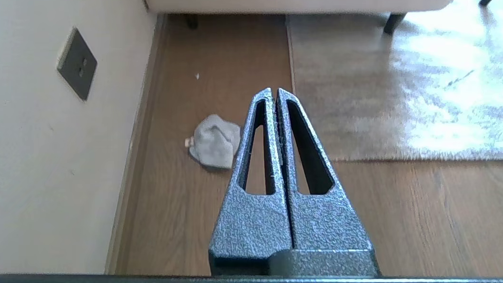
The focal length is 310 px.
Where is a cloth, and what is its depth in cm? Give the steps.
Location: (214, 144)
Edges: (204, 165), (220, 117)
Span in pixels = sqrt((220 - 204)^2 + (165 - 117)^2) = 51 px
Physical span: about 12.5 cm
Depth = focal length * physical span / span in pixels = 310 * 12.5 / 51 = 76.0 cm
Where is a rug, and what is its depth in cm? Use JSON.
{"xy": [418, 96], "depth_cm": 88.1}
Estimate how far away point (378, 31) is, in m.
1.01
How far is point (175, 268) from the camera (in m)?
0.66
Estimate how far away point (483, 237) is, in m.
0.70
